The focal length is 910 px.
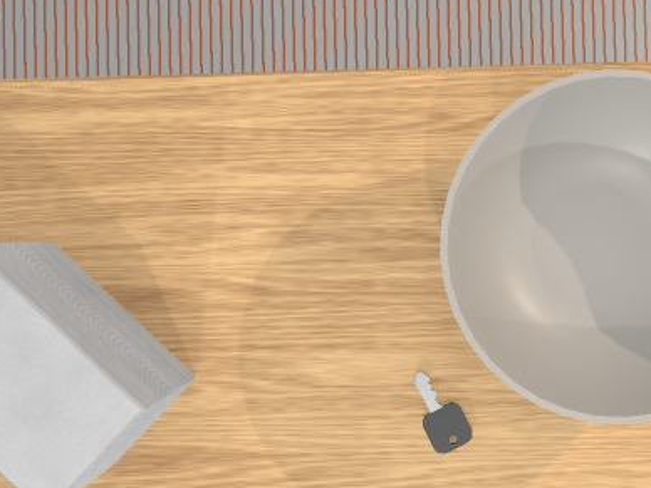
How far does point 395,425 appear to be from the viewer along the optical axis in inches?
16.78

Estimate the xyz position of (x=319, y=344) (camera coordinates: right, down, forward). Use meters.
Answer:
(-0.002, 0.047, 0.429)

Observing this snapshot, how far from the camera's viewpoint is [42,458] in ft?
1.159

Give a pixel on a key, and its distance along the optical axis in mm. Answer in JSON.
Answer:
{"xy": [442, 420], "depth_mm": 421}

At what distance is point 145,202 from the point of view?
0.437 metres

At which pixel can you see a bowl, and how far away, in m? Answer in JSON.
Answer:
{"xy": [618, 247], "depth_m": 0.413}

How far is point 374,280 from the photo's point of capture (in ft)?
1.401

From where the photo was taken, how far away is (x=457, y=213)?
38.3 cm

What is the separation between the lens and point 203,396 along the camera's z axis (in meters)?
0.434

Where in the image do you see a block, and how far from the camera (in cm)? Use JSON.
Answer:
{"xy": [32, 366], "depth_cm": 35.4}

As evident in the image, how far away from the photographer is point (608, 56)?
102.2 centimetres

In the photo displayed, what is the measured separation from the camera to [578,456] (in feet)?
1.373
